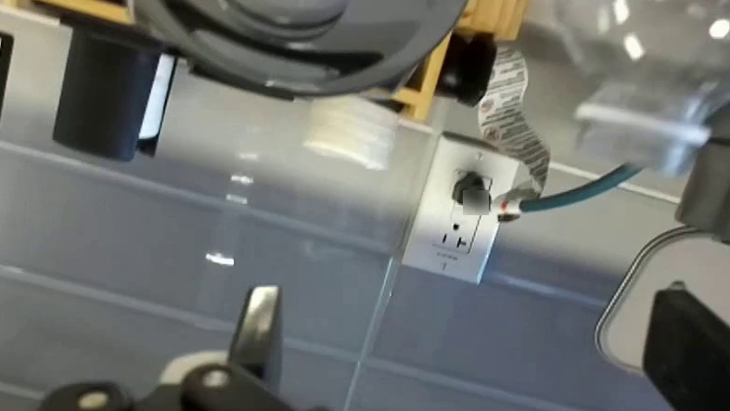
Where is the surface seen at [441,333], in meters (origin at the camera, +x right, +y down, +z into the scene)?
(0.065, 0.110, 0.581)

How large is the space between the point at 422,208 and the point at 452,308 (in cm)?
9.3

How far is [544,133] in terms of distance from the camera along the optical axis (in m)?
0.559

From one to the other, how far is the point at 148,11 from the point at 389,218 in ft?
1.085

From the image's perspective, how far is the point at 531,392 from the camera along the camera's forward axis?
0.600 metres

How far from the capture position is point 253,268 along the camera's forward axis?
55.5 centimetres

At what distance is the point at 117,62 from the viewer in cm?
42.2

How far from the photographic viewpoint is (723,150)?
1.152 feet

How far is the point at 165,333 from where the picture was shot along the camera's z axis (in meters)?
0.560

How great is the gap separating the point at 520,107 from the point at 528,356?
0.225 metres

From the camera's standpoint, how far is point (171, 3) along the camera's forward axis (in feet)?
0.801

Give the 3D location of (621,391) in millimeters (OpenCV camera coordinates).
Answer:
(228, 165, 608)

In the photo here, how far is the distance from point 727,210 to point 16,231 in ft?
1.626

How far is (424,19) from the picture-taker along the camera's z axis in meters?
0.247

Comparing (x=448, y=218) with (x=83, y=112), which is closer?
(x=83, y=112)

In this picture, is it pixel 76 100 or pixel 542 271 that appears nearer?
pixel 76 100

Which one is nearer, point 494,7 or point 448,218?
point 494,7

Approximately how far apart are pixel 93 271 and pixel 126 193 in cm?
7.2

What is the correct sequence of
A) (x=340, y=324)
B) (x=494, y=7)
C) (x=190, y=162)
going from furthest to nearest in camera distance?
(x=340, y=324)
(x=190, y=162)
(x=494, y=7)

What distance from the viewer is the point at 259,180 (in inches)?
21.36

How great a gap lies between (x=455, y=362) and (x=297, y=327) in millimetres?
141

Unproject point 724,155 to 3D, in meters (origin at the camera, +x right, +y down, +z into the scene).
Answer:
(0.178, -0.024, 0.348)

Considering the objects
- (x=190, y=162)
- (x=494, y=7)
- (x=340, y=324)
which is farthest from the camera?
(x=340, y=324)
